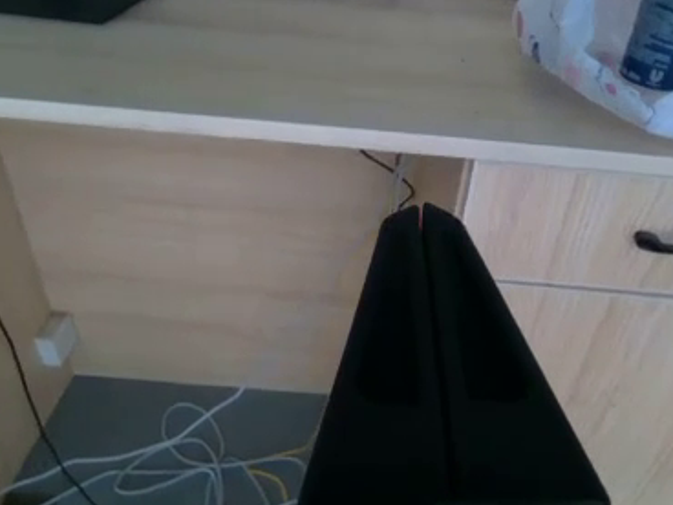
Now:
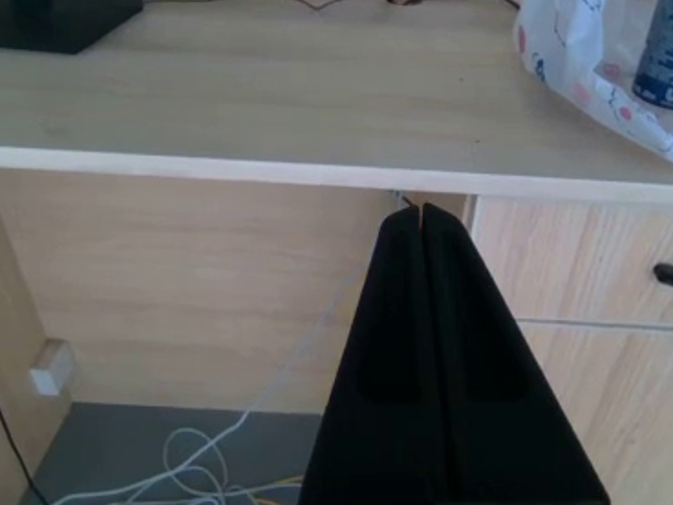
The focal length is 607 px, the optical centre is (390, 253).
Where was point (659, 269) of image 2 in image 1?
[639, 236]
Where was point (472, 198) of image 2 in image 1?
[469, 163]
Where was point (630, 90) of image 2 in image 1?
[616, 70]
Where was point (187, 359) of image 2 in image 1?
[187, 334]
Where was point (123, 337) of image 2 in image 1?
[126, 311]
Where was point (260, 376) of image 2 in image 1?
[258, 353]
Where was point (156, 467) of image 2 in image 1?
[155, 438]
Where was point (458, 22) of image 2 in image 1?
[460, 10]
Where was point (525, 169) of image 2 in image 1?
[519, 137]
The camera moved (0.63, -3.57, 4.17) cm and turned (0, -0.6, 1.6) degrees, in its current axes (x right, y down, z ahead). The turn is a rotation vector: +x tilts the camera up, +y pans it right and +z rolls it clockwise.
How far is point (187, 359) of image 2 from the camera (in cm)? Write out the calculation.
Same point in image 1: (187, 334)
Lens distortion: small
Corrected for the turn = (187, 334) rotated by (0, 0.6, -1.6) degrees = (196, 339)
Parallax in y = 339 - 359 = -20 px
Pixels from centre = 339 - 253 = 86 px
Depth = (focal length * move down - pixels from centre * move ahead) / parallax = (607 * (-3.57) - 86 * 4.17) / (-20) = (-2166.99 - 358.62) / (-20) = -2525.61 / (-20) = 126.3 cm
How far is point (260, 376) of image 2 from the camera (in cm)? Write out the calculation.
Same point in image 1: (258, 353)
Lens distortion: small
Corrected for the turn = (258, 353) rotated by (0, 0.6, -1.6) degrees = (267, 356)
Parallax in y = 356 - 376 = -20 px
Pixels from centre = 356 - 253 = 103 px
Depth = (focal length * move down - pixels from centre * move ahead) / parallax = (607 * (-3.57) - 103 * 4.17) / (-20) = (-2166.99 - 429.51) / (-20) = -2596.5 / (-20) = 129.8 cm
